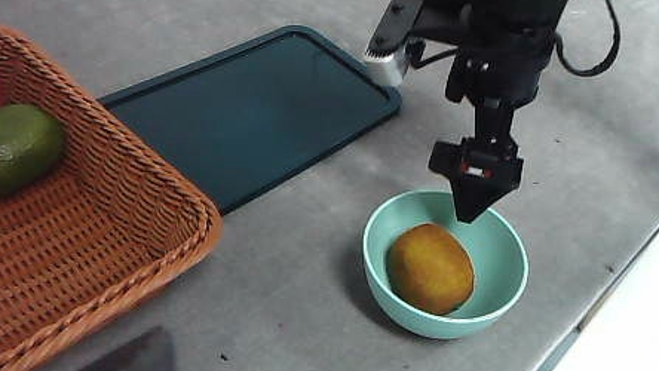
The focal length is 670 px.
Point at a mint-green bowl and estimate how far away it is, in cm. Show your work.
Position in the image: (497, 269)
Edges: (363, 234), (518, 299)
Size in pixels = sqrt((518 - 363)^2 + (299 - 234)^2) = 168 px
Physical size ≈ 11.9 cm
Distance from the camera = focal length * physical size / size in pixels = 670 * 11.9 / 168 = 47.5 cm
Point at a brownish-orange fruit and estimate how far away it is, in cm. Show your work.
Position in the image: (432, 269)
Edges: (398, 239), (462, 303)
Size in pixels = sqrt((462 - 398)^2 + (303 - 239)^2) = 91 px
Physical size ≈ 6.7 cm
Distance from the camera = focal length * physical size / size in pixels = 670 * 6.7 / 91 = 49.3 cm
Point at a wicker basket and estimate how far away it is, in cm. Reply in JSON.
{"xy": [73, 253], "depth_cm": 46.5}
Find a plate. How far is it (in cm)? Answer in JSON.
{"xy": [251, 115], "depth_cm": 61.0}
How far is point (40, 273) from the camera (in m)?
0.450
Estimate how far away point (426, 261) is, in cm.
48.1
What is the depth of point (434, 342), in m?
0.487
